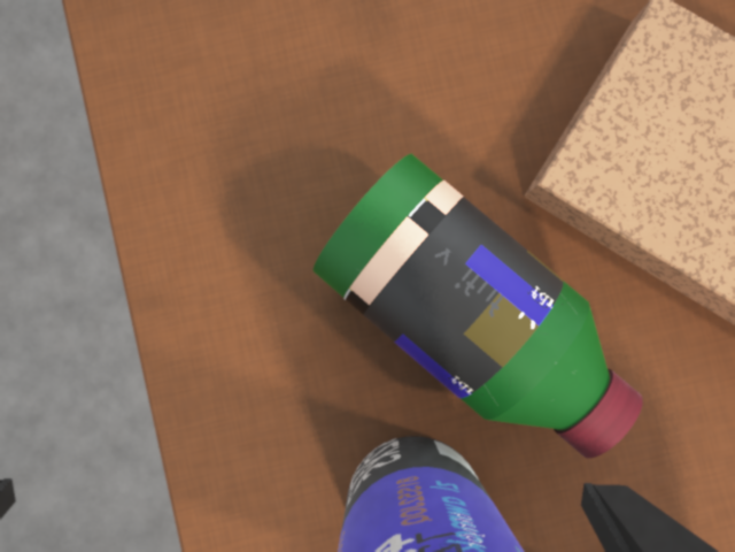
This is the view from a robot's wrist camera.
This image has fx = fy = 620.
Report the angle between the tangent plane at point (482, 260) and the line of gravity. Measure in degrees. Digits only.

67

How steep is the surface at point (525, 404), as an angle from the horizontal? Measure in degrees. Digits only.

47

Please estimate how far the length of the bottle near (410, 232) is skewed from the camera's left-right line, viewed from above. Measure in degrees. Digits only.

41

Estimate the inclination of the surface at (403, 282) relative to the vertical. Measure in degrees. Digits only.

66

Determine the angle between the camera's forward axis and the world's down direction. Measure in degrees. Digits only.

4

